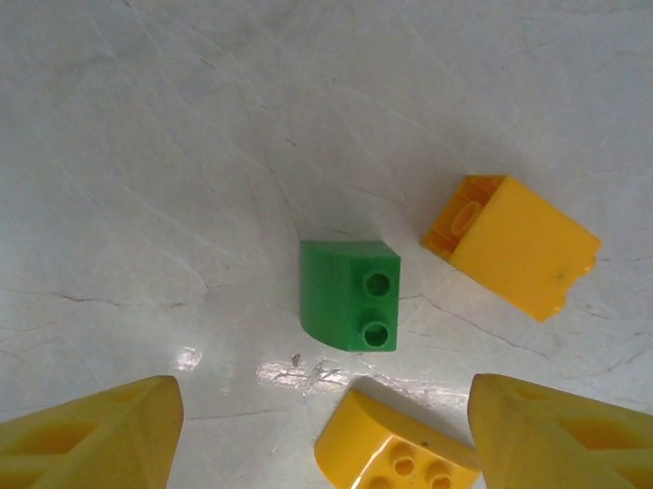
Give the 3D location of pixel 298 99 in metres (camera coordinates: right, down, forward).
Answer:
(-0.008, -0.052, 0.141)

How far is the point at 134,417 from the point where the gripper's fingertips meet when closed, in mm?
41

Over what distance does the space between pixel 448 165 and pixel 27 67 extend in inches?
5.96

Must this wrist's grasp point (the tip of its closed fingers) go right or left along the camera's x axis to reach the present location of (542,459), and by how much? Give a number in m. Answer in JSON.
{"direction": "right", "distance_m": 0.035}

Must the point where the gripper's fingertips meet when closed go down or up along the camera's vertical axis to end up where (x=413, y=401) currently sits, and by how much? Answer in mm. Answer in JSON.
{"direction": "down", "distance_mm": 29}

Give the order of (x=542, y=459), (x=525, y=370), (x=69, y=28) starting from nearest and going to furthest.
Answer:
(x=542, y=459) → (x=69, y=28) → (x=525, y=370)

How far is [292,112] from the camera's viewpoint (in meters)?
0.142

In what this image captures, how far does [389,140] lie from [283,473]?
0.466 ft

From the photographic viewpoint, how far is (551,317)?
160 millimetres

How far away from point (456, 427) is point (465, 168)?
0.107 meters

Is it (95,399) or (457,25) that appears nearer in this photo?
(95,399)

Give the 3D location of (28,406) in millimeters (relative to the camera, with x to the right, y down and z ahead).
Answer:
(-116, 64, 157)

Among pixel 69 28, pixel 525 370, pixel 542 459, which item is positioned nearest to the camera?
pixel 542 459

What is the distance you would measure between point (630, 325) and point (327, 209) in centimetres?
13.3

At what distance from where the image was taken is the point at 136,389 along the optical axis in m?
0.081

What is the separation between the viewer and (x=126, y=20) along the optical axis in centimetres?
13.5

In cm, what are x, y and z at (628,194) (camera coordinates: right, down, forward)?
(11.8, -2.0, 15.2)

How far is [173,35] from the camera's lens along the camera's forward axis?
0.136m

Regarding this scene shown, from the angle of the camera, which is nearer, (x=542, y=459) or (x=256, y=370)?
(x=542, y=459)

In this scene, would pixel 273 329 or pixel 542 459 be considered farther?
pixel 273 329

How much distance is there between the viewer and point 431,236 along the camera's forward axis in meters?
0.147

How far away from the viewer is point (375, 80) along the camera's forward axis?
14.1 cm

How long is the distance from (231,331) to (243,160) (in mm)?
65

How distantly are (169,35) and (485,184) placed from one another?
11.8cm

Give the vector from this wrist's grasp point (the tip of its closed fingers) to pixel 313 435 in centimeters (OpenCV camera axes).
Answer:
(-0.4, 4.3, 7.2)

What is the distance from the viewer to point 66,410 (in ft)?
0.238

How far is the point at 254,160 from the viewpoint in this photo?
14.4 centimetres
